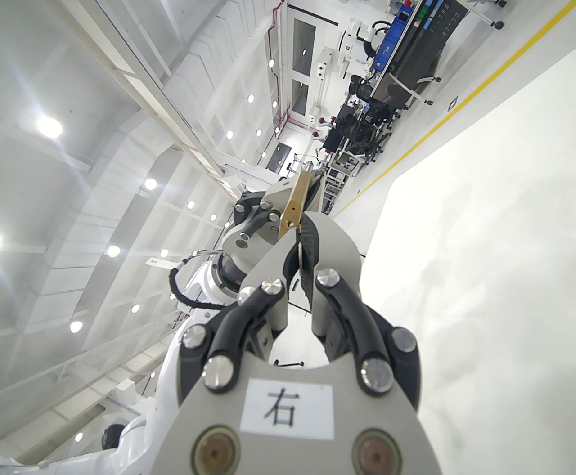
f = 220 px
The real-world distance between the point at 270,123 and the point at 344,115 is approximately 274 cm.
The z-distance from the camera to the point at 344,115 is 429 cm.
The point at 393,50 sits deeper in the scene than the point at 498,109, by 195 cm.
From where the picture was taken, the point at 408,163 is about 249 cm away.
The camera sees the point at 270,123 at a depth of 634 cm.
